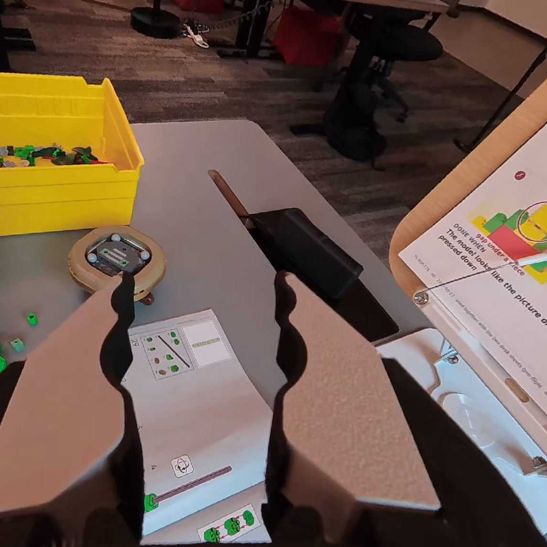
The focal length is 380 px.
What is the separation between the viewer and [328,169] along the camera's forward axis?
2302 mm

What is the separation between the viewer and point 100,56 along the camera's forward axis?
2.438 metres

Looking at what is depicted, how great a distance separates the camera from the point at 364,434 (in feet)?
0.246

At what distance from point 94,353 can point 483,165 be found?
363 mm

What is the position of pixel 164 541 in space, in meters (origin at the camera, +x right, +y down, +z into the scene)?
(-0.087, 0.212, 0.274)

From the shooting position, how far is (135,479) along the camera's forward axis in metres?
0.069

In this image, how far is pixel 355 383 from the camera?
88 millimetres

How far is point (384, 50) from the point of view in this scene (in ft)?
8.786

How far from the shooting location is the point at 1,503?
5.2 cm

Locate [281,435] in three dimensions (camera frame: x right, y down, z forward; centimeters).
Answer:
(0.1, 3.1, 7.2)

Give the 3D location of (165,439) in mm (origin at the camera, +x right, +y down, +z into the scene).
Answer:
(-101, 151, 323)

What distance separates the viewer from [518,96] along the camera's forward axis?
4.402 meters

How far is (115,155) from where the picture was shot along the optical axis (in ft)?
1.741
